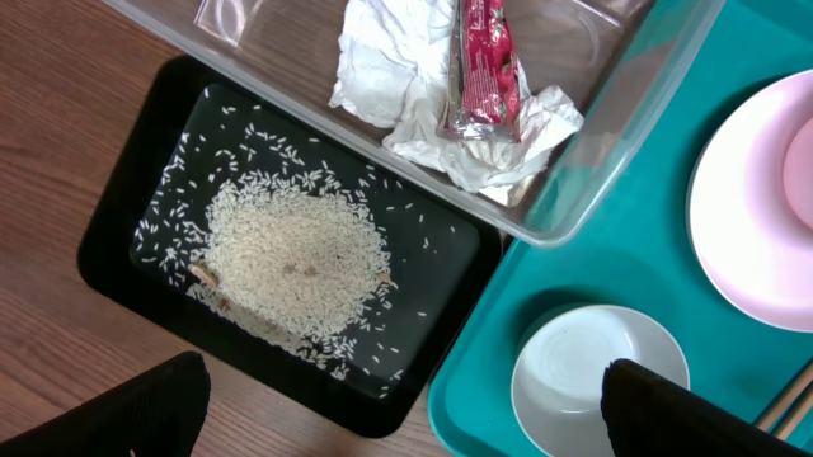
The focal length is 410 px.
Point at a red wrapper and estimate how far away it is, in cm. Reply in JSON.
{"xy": [480, 116], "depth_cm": 26.0}
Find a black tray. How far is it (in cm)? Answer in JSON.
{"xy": [371, 417], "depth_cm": 32.5}
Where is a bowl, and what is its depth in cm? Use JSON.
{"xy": [600, 334], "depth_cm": 32.2}
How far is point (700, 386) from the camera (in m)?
0.33
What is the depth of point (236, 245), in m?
0.33
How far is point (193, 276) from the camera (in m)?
0.33
